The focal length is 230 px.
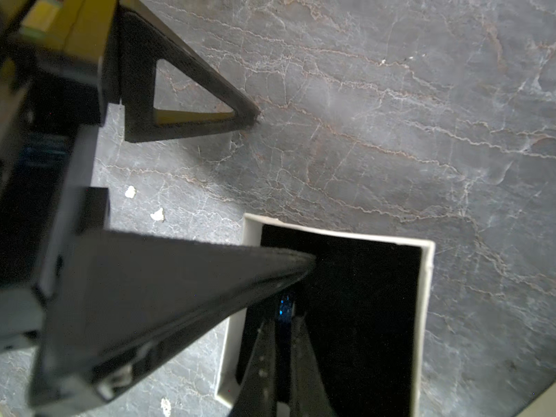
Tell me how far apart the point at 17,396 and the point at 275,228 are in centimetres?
25.0

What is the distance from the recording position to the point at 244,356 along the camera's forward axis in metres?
0.152

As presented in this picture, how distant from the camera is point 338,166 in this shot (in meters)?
0.144

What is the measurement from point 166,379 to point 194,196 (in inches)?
4.67

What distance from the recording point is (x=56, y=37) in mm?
69

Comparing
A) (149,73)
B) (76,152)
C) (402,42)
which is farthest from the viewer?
(402,42)

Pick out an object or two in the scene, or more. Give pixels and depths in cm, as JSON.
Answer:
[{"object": "box", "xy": [365, 320], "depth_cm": 13.4}]

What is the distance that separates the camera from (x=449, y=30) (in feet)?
0.438

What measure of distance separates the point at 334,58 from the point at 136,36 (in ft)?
0.360

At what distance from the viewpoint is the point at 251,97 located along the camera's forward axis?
159mm

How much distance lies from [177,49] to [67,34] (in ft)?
0.166

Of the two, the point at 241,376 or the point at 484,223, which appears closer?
the point at 484,223

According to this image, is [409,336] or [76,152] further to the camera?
[409,336]

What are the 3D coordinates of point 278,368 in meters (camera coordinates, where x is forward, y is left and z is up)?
(0.111, 0.000, -0.069)

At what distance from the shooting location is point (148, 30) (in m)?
0.105

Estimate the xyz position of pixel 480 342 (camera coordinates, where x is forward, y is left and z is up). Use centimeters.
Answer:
(12.5, -10.6, -6.6)

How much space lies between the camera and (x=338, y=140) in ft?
0.476

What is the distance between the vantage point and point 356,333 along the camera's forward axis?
0.135m
